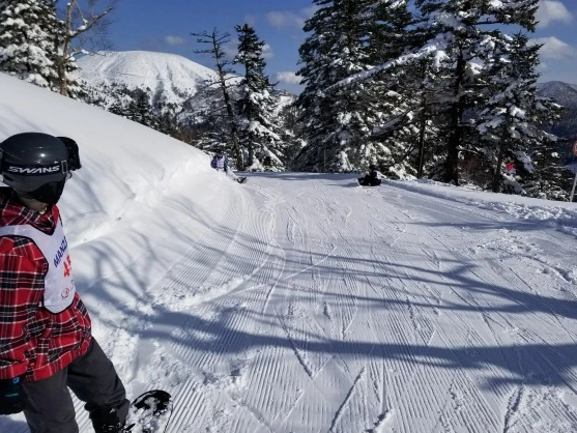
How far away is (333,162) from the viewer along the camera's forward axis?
2192 centimetres

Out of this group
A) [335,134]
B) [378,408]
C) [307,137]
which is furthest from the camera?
[307,137]

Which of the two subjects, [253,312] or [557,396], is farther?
[253,312]

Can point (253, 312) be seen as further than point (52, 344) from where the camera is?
Yes

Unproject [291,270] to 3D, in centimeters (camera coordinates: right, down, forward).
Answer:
(4, 78, 540)

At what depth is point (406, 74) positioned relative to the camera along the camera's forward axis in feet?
50.7

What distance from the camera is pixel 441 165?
1878 cm

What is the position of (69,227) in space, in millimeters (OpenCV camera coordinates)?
(-2900, 144, 4885)

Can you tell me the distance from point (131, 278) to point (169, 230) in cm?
182

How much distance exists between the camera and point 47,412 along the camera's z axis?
1744mm

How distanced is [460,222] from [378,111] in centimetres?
1638

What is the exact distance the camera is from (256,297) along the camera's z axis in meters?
4.51

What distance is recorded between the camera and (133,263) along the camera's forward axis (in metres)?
5.08

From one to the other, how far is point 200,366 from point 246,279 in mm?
1912

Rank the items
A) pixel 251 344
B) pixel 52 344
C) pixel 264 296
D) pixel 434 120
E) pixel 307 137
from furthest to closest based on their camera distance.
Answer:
pixel 307 137 > pixel 434 120 > pixel 264 296 > pixel 251 344 > pixel 52 344

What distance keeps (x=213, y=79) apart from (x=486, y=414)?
91.1ft

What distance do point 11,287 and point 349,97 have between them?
2145cm

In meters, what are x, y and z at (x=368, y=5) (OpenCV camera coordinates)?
(4.39, -11.64, 20.70)

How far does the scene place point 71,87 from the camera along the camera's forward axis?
22478 mm

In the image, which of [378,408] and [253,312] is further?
[253,312]

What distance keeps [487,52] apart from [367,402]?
14.6 metres

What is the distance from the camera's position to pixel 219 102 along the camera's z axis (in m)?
28.2

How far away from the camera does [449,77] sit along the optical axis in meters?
15.0
